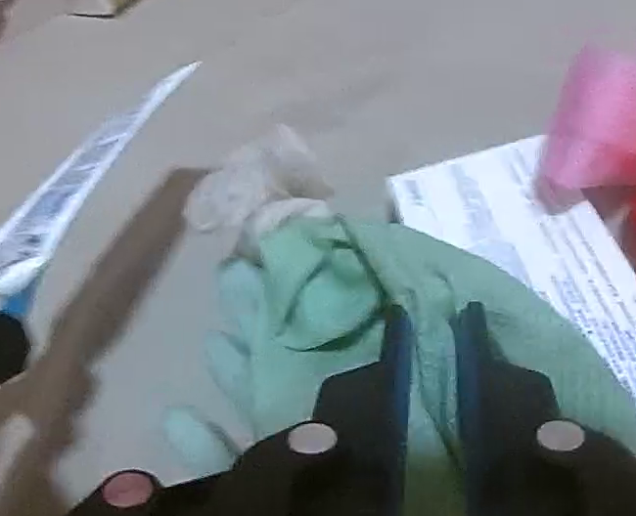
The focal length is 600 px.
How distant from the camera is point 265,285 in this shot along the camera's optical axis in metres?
0.154

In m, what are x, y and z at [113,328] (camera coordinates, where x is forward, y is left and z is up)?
(0.226, 0.081, -0.029)

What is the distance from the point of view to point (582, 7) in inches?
10.78

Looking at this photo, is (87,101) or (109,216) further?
(87,101)

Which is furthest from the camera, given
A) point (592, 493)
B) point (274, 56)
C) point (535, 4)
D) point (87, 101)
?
point (87, 101)

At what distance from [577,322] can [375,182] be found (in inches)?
4.52

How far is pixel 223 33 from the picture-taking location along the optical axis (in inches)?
14.03

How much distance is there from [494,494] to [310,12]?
32.7cm

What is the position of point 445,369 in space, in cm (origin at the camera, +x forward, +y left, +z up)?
(11.5, -2.4, -2.2)

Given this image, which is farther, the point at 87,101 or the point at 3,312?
the point at 87,101

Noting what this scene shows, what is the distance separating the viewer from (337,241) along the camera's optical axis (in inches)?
5.76

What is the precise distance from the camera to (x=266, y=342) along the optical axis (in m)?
0.148

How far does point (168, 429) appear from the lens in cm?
18.7

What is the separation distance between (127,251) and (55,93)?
0.193 metres

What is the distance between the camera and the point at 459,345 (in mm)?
109

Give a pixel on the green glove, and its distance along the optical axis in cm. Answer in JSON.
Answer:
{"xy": [354, 281], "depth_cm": 14.1}

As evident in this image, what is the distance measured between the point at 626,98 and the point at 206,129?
20.7 cm

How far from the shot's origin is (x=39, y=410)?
0.686ft
